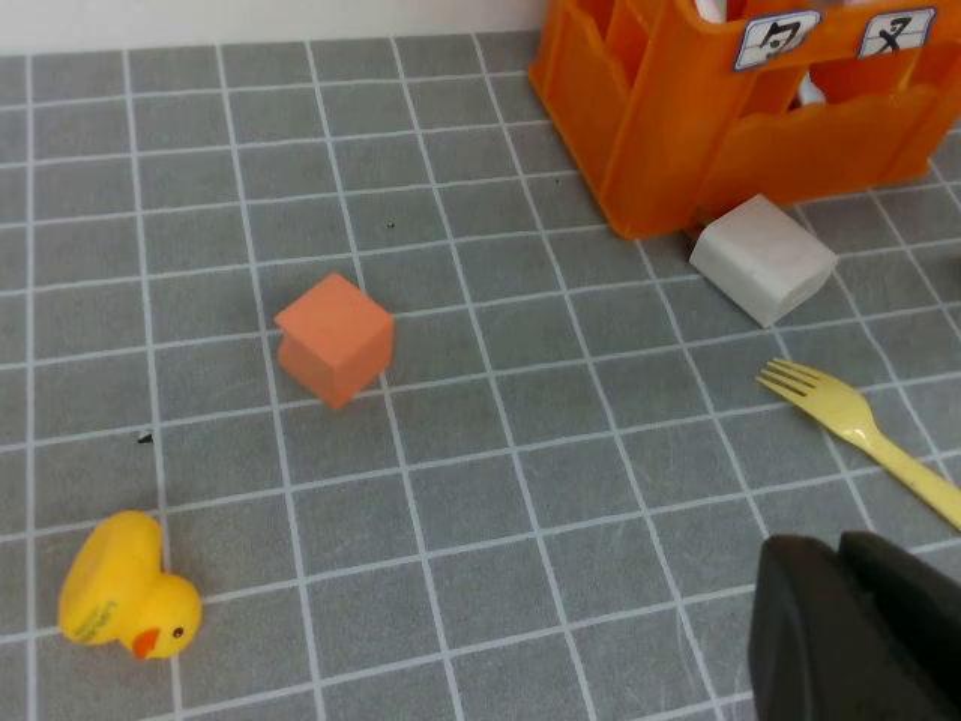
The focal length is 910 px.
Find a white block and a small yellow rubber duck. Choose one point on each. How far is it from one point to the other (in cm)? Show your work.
White block: at (765, 259), depth: about 44.6 cm
Small yellow rubber duck: at (129, 588), depth: about 31.3 cm
Difference in the image plane: about 29.0 cm
Depth difference = 44.6 - 31.3 = 13.3 cm
Straight-line distance = sqrt(difference in the image plane^2 + depth difference^2) = sqrt(29.0^2 + 13.3^2) = 31.9 cm
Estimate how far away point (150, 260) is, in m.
0.435
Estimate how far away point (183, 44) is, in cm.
51.8
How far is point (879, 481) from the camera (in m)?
0.426
